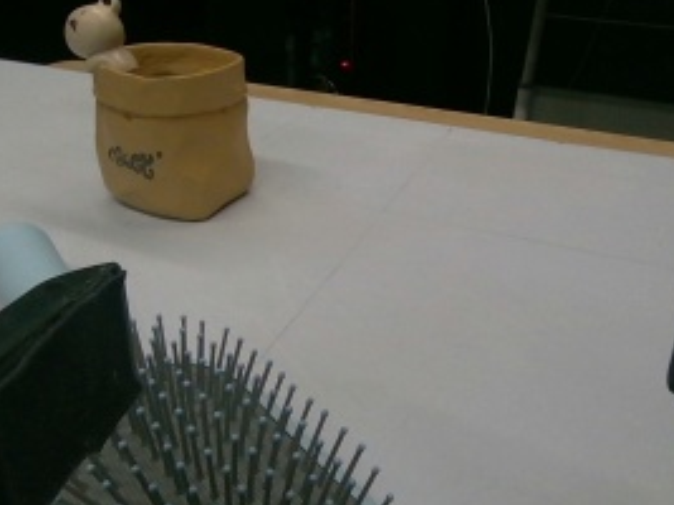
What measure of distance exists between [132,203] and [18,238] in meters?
0.079

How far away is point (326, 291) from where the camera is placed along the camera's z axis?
24.2 centimetres

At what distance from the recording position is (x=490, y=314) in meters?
0.225

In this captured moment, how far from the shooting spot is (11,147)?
389mm

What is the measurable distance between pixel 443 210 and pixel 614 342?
0.122 meters

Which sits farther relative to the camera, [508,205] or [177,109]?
[508,205]

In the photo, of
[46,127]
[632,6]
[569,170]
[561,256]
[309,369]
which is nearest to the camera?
[309,369]

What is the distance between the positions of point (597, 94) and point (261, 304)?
159.4cm

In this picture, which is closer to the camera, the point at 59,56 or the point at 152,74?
the point at 152,74

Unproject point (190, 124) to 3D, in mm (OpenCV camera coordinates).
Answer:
(-71, -62, 271)

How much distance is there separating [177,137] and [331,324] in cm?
12.4

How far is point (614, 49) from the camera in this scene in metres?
1.485

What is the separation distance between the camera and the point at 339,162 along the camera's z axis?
36.3 cm

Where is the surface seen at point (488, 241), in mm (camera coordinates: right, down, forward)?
(76, -6, 275)

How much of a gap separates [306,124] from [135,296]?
23.1cm

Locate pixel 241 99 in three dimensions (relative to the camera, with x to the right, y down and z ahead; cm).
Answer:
(-4.9, -7.9, 28.8)

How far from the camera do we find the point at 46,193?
328mm

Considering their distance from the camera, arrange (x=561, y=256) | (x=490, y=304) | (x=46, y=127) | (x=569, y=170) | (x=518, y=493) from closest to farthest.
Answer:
1. (x=518, y=493)
2. (x=490, y=304)
3. (x=561, y=256)
4. (x=569, y=170)
5. (x=46, y=127)

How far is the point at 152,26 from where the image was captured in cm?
148.5

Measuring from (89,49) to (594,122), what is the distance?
1.594 meters

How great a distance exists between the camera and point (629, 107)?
4.985 feet

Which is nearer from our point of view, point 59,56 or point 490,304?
point 490,304

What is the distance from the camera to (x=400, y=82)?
72.16 inches
